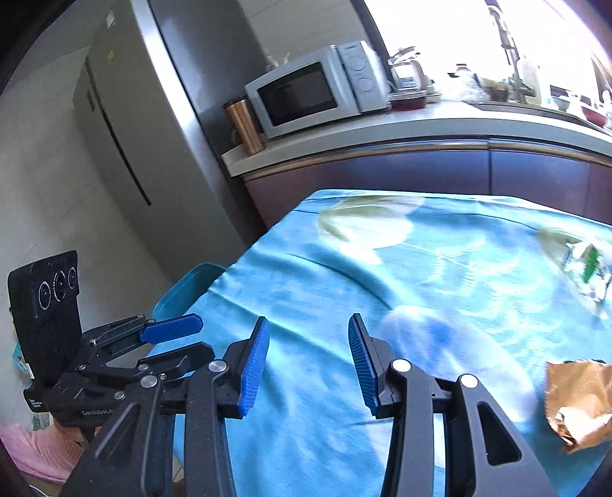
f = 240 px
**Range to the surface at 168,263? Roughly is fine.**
1236 millimetres

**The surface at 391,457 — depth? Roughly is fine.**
46 millimetres

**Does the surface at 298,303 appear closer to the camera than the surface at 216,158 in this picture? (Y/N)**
Y

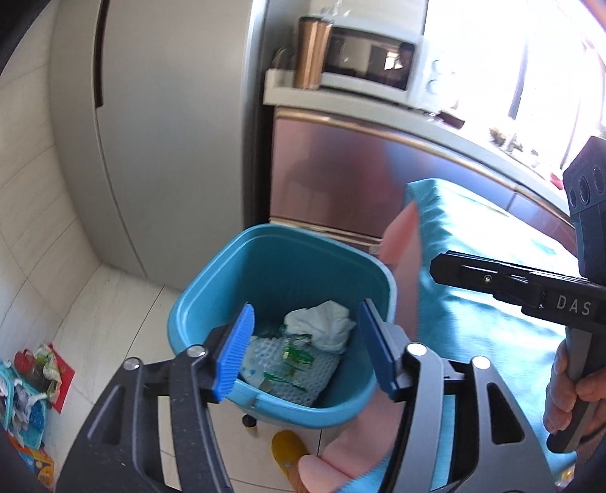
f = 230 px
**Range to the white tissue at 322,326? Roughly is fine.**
295 millimetres

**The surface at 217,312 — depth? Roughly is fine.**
252 millimetres

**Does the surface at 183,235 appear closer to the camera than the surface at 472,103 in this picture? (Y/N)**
Y

